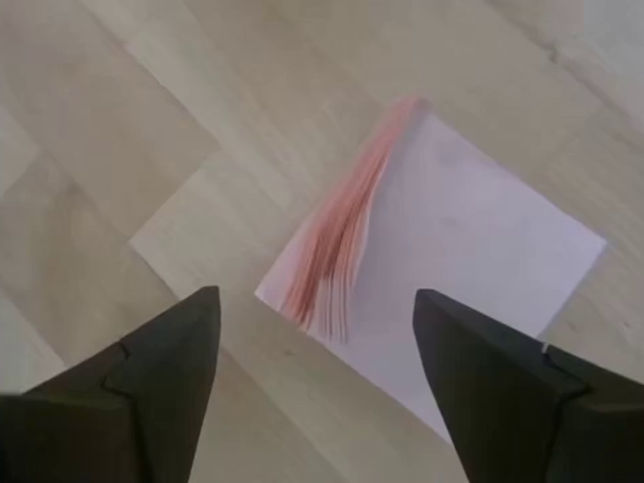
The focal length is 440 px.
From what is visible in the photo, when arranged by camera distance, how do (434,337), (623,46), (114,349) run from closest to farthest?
1. (114,349)
2. (434,337)
3. (623,46)

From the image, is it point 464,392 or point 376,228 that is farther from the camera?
point 376,228

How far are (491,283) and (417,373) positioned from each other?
1.43 inches

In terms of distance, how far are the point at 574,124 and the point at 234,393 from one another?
138 millimetres

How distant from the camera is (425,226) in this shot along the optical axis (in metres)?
0.143

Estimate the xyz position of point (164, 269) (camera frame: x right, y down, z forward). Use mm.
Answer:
(-54, 9, 146)

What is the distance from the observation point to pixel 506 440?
0.074 meters

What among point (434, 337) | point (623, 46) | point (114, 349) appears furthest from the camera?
point (623, 46)

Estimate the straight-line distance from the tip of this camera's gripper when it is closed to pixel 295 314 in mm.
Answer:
36

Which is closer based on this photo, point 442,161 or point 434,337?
point 434,337

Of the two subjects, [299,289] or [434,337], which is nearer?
[434,337]

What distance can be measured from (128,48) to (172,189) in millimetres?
54

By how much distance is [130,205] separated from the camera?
0.484 ft

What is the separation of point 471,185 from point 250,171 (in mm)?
71

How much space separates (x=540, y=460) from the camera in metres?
0.067

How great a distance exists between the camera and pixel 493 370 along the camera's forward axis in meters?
0.077

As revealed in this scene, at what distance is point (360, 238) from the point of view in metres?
0.143

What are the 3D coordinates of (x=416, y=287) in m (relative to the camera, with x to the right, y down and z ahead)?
(0.030, 0.015, 0.142)

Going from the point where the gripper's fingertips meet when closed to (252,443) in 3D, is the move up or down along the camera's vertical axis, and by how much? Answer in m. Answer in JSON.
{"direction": "down", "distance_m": 0.049}

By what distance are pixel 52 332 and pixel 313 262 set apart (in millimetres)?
97

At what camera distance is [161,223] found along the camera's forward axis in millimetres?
147

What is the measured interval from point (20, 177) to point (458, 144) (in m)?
0.153

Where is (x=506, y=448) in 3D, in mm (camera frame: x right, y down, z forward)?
(30, 34, 74)

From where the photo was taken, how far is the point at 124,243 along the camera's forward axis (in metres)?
0.147

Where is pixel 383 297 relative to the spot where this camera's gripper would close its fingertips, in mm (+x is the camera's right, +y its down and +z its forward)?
(19, -1, 33)

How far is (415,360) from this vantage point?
0.465 ft

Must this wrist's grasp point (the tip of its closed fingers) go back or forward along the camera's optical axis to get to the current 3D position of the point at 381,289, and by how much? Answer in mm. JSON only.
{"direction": "forward", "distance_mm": 33}
